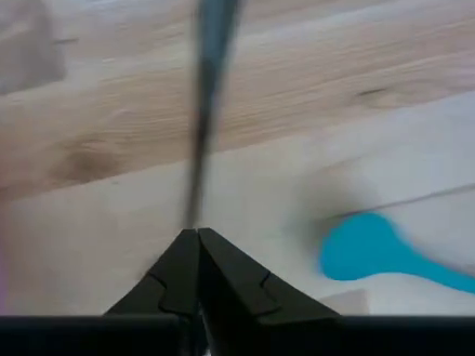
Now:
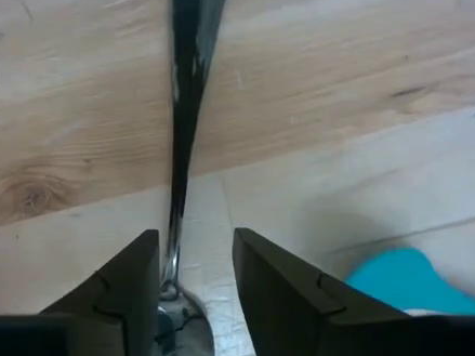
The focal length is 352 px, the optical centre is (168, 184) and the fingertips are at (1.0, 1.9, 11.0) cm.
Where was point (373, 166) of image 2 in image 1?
[349, 149]
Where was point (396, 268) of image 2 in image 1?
[364, 231]
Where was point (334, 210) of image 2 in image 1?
[319, 184]
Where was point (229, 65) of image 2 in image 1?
[240, 68]
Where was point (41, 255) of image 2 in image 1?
[87, 216]
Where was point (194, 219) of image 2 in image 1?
[210, 189]
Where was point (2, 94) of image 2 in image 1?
[70, 84]
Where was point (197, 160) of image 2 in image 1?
[212, 141]
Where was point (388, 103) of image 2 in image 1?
[358, 100]
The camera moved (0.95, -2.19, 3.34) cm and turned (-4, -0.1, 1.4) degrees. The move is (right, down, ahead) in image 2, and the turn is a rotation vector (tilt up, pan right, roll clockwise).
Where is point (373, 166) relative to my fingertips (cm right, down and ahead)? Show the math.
Same point in image 1: (349, 149)
Lens distortion: small
Corrected for the turn = (349, 149) rotated by (4, 0.1, -1.4) degrees = (350, 119)
Parallax in y = 119 - 166 = -47 px
Pixels from centre = 119 - 184 = -65 px
Depth = (focal length · move down - pixels from centre · move ahead) / parallax = (352 · (-2.19) - (-65) · 3.34) / (-47) = (-770.88 - (-217.1)) / (-47) = -553.78 / (-47) = 11.8 cm
Right of the camera = (x - centre x) · depth / focal length = (373 - 168) · 11.8 / 352 = 6.9 cm
Down from the camera = (y - centre y) · depth / focal length = (166 - 184) · 11.8 / 352 = -0.6 cm
Offset = (right, down, depth) - fingertips = (6.9, -0.6, 11.8) - (1.0, 1.9, 11.0) = (5.9, -2.5, 0.8) cm
Between the fingers? no
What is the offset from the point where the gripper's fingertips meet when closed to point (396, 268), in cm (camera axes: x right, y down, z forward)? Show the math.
Same point in image 1: (364, 231)
Lens distortion: small
Corrected for the turn = (364, 231) rotated by (4, 0.1, -1.4) degrees = (364, 201)
Parallax in y = 201 - 268 = -67 px
Pixels from centre = 201 - 184 = 17 px
Depth = (focal length · move down - pixels from centre · move ahead) / parallax = (352 · (-2.19) - 17 · 3.34) / (-67) = (-770.88 - 56.78) / (-67) = -827.66 / (-67) = 12.4 cm
Right of the camera = (x - centre x) · depth / focal length = (396 - 168) · 12.4 / 352 = 8.0 cm
Down from the camera = (y - centre y) · depth / focal length = (268 - 184) · 12.4 / 352 = 3.0 cm
Offset = (right, down, depth) - fingertips = (8.0, 3.0, 12.4) - (1.0, 1.9, 11.0) = (7.0, 1.1, 1.4) cm
Between the fingers? no
